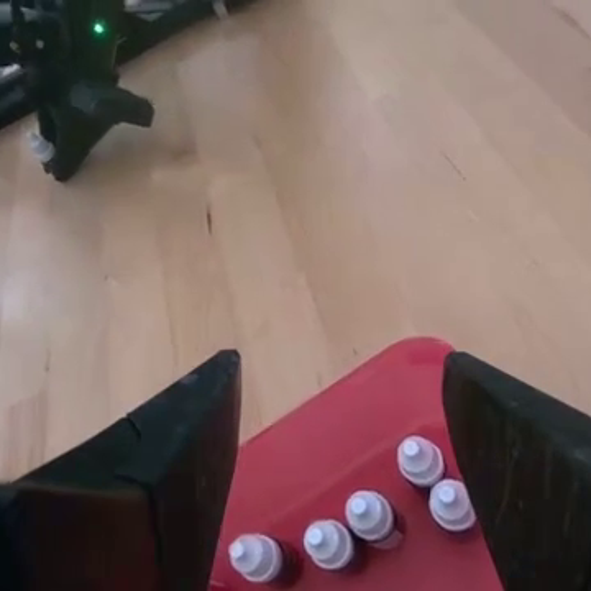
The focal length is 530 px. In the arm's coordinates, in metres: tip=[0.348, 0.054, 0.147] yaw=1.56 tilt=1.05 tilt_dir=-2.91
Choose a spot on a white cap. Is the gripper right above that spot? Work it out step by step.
White cap: at (450, 501)
Going straight down, the gripper lands at: (446, 522)
Offset right in the image ≈ 0.004 m
Offset up in the image ≈ 0.005 m
Image right, in the arm's axes = (cos(yaw), sin(yaw)) = (cos(1.56), sin(1.56)) = (0.011, 1.000)
Image up, in the arm's axes = (-sin(yaw), cos(yaw)) = (-1.000, 0.011)
Move = offset right · image right + offset up · image up = 0.004 · (0.011, 1.000) + 0.005 · (-1.000, 0.011) = (-0.005, 0.004) m
Target = tip + move = (0.348, 0.054) + (-0.005, 0.004) = (0.343, 0.058) m
Distance to move = √((-0.005)² + 0.004²) = 0.006 m
Lined up (within 0.02 m)? 0.006 < 0.02, so yes
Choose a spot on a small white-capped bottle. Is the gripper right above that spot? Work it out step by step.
Small white-capped bottle: at (370, 511)
Going straight down, the gripper lands at: (446, 522)
Offset right in the image ≈ -0.026 m
Offset up in the image ≈ 0.005 m
Image right, in the arm's axes = (cos(yaw), sin(yaw)) = (cos(1.56), sin(1.56)) = (0.011, 1.000)
Image up, in the arm's axes = (-sin(yaw), cos(yaw)) = (-1.000, 0.011)
Move = offset right · image right + offset up · image up = -0.026 · (0.011, 1.000) + 0.005 · (-1.000, 0.011) = (-0.005, -0.026) m
Target = tip + move = (0.348, 0.054) + (-0.005, -0.026) = (0.343, 0.028) m
Distance to move = √((-0.005)² + (-0.026)²) = 0.026 m
Lined up (within 0.02 m)? 0.026 ≥ 0.02, so no
